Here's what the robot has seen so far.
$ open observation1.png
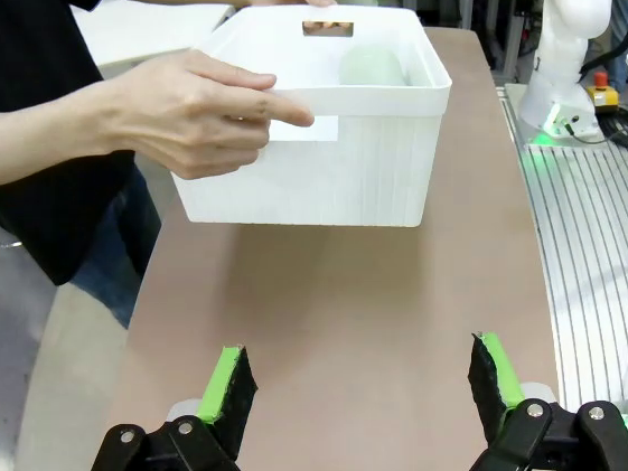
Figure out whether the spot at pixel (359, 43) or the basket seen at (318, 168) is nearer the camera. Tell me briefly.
The basket seen at (318, 168) is nearer the lens.
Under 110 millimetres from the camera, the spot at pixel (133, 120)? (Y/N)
N
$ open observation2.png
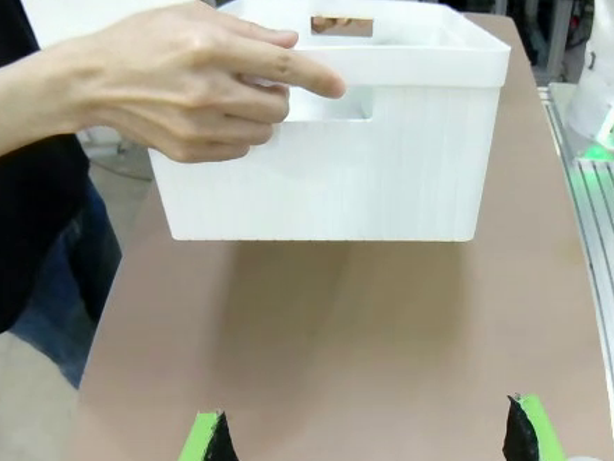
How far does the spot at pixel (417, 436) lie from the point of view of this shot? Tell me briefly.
Approximately 466 millimetres.
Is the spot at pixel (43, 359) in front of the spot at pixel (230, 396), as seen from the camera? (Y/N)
N
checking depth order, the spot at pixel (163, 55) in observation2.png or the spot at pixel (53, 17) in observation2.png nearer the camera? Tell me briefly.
The spot at pixel (163, 55) in observation2.png, it seems.
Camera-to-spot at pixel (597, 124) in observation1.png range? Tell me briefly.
Maybe 839 millimetres.
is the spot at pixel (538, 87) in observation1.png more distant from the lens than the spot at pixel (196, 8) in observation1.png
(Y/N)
N
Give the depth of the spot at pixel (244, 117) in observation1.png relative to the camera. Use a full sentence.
The spot at pixel (244, 117) in observation1.png sits about 261 millimetres away.
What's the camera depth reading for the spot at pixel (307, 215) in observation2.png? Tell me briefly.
The depth is 397 millimetres.
